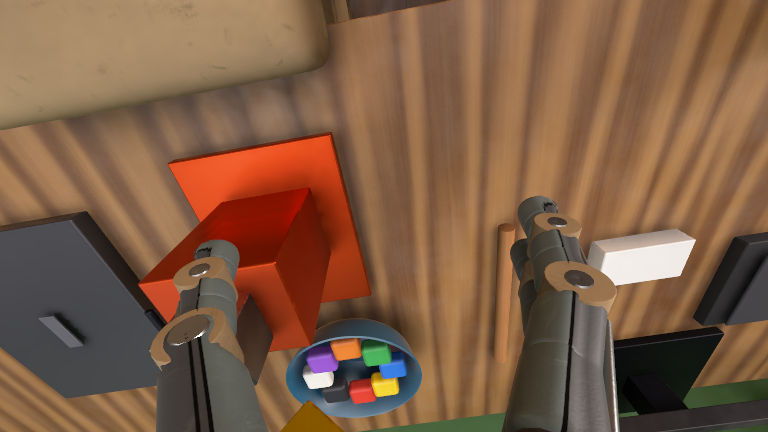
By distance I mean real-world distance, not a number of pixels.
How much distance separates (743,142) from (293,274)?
50.2 centimetres

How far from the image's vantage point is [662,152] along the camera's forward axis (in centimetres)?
32.6

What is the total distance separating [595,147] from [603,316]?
13.16 inches

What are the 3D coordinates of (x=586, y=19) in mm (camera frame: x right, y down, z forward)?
(184, -178, 261)

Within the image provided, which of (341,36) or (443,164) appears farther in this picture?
(443,164)

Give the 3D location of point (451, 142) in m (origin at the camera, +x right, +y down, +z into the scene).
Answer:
(0.073, -0.079, 0.311)

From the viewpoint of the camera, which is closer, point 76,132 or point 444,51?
point 444,51

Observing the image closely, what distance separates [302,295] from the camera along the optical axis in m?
0.234

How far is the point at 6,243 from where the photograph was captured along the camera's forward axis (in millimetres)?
324

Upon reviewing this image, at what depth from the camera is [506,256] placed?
365 millimetres

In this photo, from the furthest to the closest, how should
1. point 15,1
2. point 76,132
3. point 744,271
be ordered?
point 744,271, point 76,132, point 15,1

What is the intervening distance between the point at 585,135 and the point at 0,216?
26.29 inches

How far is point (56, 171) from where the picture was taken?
0.309 m

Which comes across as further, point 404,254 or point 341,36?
point 404,254

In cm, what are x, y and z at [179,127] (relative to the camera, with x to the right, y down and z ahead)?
(-20.8, -9.0, 29.2)

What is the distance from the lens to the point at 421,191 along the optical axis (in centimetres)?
33.7

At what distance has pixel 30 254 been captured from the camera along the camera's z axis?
0.332 meters

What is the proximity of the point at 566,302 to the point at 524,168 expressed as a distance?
302mm

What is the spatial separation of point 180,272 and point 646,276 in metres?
0.506

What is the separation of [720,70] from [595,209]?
170 mm

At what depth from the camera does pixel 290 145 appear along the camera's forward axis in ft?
0.939

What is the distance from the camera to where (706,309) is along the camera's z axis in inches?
17.32

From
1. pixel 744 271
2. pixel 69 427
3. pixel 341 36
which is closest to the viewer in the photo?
pixel 341 36
